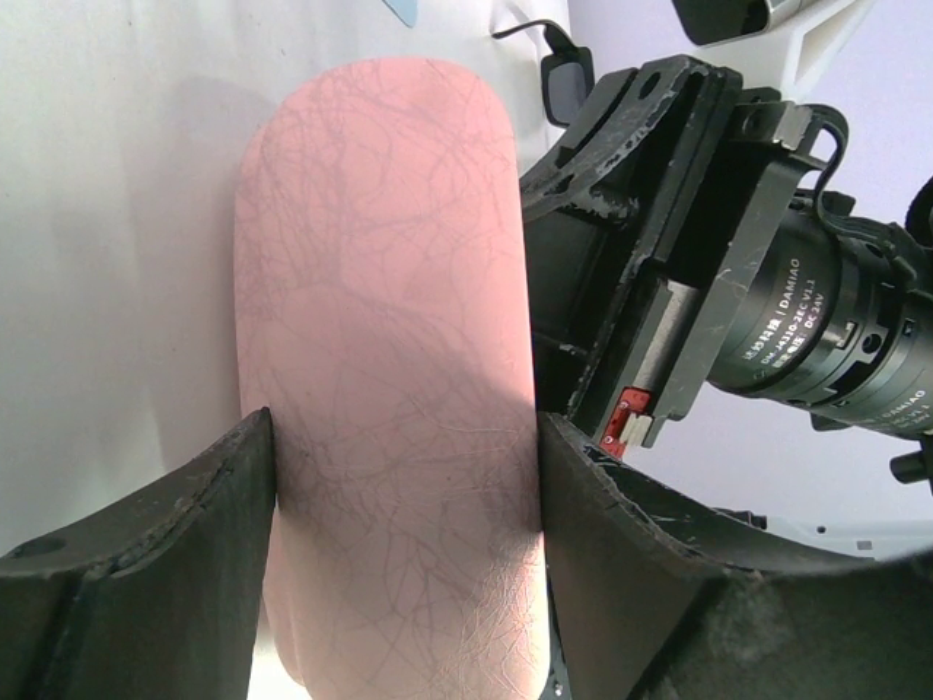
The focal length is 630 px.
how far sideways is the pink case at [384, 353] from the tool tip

0.2 inches to the left

